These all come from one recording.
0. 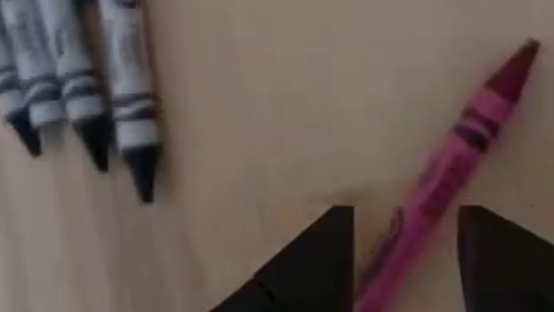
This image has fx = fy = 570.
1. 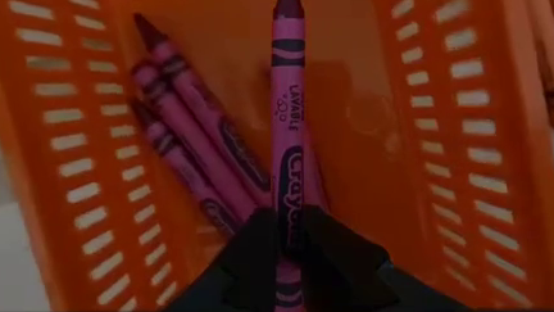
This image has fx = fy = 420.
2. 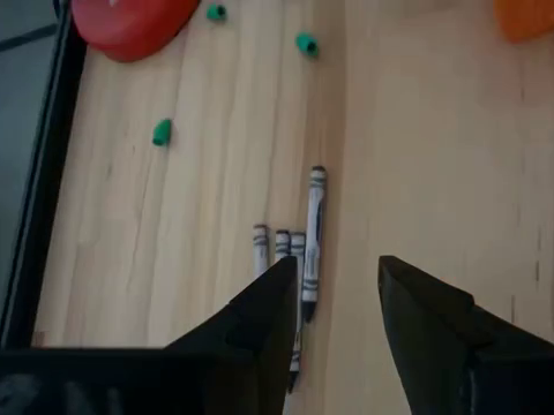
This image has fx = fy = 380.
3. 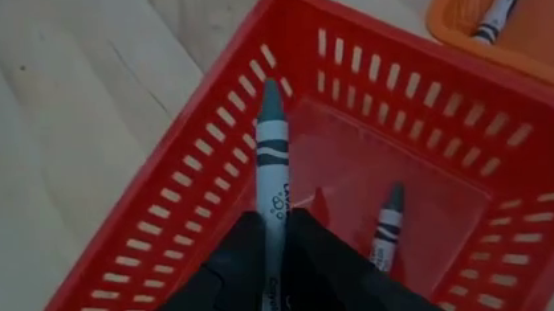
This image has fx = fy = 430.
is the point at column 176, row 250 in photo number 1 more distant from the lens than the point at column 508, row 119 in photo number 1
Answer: Yes.
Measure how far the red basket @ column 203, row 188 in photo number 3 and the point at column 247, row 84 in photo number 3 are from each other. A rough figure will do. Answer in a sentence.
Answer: The actual distance between the red basket @ column 203, row 188 in photo number 3 and the point at column 247, row 84 in photo number 3 is close to 44 millimeters.
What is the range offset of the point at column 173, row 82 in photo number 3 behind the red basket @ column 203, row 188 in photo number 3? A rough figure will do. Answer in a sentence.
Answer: The difference in camera distance, the point at column 173, row 82 in photo number 3 minus the red basket @ column 203, row 188 in photo number 3, is 47 millimeters.
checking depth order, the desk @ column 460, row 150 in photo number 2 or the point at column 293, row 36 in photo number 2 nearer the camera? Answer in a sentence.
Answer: In the depth comparison of the desk @ column 460, row 150 in photo number 2 and the point at column 293, row 36 in photo number 2, the closer one is the desk @ column 460, row 150 in photo number 2.
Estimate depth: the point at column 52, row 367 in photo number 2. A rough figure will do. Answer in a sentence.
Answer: The camera is separated from the point at column 52, row 367 in photo number 2 by 36 millimeters.
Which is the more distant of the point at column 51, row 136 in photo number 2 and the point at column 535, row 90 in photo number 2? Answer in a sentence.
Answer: Between the point at column 51, row 136 in photo number 2 and the point at column 535, row 90 in photo number 2, the more distant from the lens is the point at column 51, row 136 in photo number 2.
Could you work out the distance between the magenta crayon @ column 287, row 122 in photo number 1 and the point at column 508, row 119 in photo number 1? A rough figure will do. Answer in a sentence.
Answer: The estimated distance from the point at column 508, row 119 in photo number 1 to the magenta crayon @ column 287, row 122 in photo number 1 is 48 millimeters.
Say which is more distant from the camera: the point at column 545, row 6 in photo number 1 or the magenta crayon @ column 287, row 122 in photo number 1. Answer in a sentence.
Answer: Ranking the point at column 545, row 6 in photo number 1 and the magenta crayon @ column 287, row 122 in photo number 1 by depth, the farther comes out as the point at column 545, row 6 in photo number 1.
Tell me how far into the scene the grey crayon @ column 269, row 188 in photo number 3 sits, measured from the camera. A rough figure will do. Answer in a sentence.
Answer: The camera is separated from the grey crayon @ column 269, row 188 in photo number 3 by 101 millimeters.
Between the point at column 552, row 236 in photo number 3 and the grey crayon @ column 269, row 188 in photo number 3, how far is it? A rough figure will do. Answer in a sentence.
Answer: The real-world distance between the grey crayon @ column 269, row 188 in photo number 3 and the point at column 552, row 236 in photo number 3 is approximately 75 millimeters.
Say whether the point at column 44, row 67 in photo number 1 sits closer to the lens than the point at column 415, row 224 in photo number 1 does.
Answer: Yes.
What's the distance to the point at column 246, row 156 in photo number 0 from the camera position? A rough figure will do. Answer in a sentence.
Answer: From the lens, the point at column 246, row 156 in photo number 0 is about 135 millimeters away.
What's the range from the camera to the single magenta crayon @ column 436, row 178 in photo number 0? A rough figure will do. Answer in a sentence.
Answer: From the look of it, the single magenta crayon @ column 436, row 178 in photo number 0 is 115 millimeters from the camera.
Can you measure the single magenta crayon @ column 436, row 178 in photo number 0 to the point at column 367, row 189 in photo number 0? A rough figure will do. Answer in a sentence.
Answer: The 3D distance between the single magenta crayon @ column 436, row 178 in photo number 0 and the point at column 367, row 189 in photo number 0 comes to 17 millimeters.
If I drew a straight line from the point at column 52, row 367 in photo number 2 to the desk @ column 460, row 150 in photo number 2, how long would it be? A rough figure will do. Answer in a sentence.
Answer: A string stretched from the point at column 52, row 367 in photo number 2 to the desk @ column 460, row 150 in photo number 2 would measure 200 millimeters.
